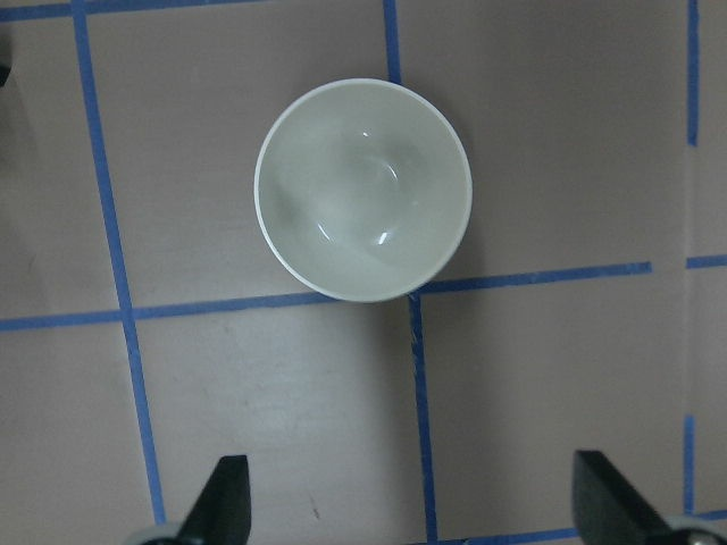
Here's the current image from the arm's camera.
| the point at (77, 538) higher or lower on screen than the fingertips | lower |
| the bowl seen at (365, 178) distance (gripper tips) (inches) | 11.9 |
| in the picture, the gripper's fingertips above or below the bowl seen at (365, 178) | below |
